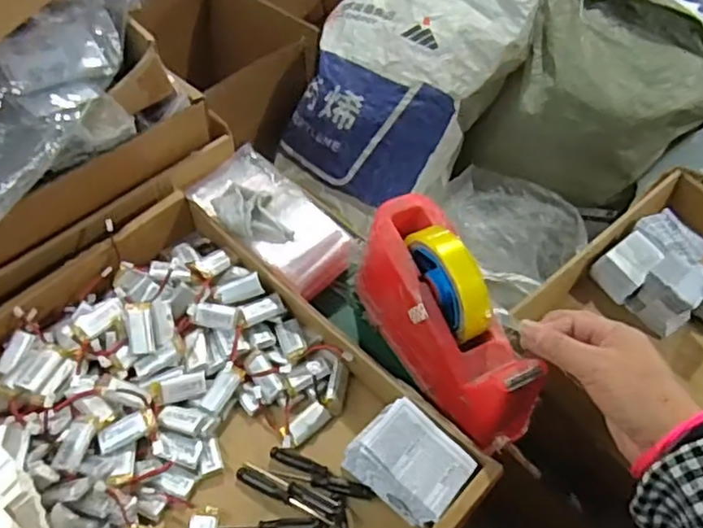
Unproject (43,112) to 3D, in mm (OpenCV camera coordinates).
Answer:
(-236, -116, 484)

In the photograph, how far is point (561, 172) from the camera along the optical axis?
4.229ft

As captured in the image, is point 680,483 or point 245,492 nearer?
point 680,483

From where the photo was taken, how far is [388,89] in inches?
46.55

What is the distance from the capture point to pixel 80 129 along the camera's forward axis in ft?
1.637

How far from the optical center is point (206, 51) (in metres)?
1.485

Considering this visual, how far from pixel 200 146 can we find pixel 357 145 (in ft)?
2.023

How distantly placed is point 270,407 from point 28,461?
0.590ft

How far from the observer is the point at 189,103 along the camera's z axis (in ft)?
1.979

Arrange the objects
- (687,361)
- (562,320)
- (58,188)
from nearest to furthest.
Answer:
(562,320), (58,188), (687,361)

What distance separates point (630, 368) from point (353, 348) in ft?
0.717

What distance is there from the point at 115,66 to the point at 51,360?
0.249 meters

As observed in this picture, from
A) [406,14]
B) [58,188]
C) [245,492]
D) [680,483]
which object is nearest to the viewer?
[680,483]

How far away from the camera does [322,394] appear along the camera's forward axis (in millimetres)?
524

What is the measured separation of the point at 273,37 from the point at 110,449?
121.2 cm

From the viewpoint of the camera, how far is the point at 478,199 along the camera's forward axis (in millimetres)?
1235

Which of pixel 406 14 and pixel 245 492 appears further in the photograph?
pixel 406 14

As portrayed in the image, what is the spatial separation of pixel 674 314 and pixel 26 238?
27.04 inches

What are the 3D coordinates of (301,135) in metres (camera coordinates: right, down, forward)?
(-0.099, -0.258, 1.264)

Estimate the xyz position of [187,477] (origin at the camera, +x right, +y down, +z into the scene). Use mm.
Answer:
(-127, 165, 495)

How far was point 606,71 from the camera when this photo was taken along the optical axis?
116.4cm

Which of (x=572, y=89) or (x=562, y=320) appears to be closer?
(x=562, y=320)

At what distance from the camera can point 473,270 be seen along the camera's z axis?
48.6 centimetres
